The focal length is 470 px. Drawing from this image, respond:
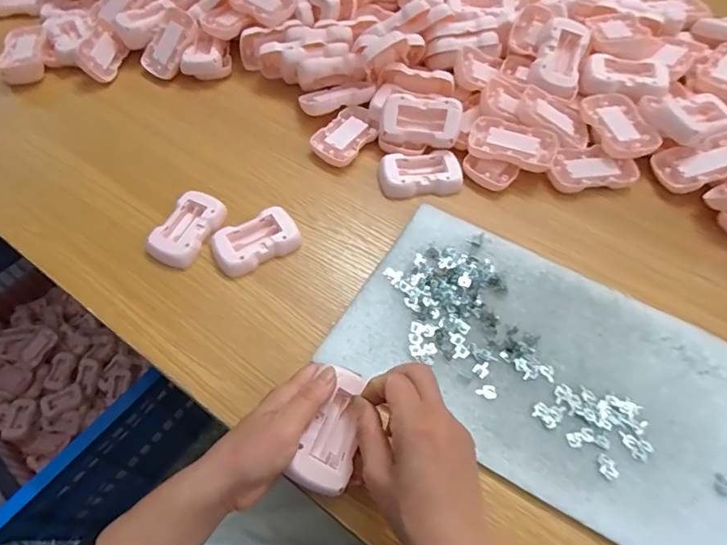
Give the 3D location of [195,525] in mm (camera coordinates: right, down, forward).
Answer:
(-112, 166, 302)

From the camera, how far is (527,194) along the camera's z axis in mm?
534

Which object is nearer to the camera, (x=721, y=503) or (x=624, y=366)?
(x=721, y=503)

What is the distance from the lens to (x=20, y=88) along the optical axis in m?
0.569

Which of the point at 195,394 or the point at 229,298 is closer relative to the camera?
the point at 195,394

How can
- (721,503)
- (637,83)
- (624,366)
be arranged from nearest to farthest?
(721,503), (624,366), (637,83)

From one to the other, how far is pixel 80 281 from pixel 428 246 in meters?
0.343

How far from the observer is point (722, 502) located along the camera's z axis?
15.29 inches

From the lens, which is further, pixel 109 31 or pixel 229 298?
pixel 109 31

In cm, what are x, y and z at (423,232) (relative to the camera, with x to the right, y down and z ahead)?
(5.7, -4.1, 48.7)

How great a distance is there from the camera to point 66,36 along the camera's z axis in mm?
581

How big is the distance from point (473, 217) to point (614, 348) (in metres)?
0.171

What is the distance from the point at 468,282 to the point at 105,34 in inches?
21.95

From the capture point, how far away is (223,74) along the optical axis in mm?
590

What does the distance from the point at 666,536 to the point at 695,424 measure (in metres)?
0.094

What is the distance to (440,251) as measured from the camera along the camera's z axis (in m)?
0.477

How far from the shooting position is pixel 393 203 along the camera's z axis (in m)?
0.517

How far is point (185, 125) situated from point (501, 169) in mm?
372

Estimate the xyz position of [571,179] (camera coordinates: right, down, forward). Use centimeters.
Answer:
(21.3, -9.9, 53.5)

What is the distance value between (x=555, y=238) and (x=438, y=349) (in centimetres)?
17.5

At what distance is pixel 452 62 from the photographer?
0.586 meters

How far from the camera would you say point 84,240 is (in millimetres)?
460

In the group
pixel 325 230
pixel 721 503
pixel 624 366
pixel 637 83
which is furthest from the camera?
pixel 637 83
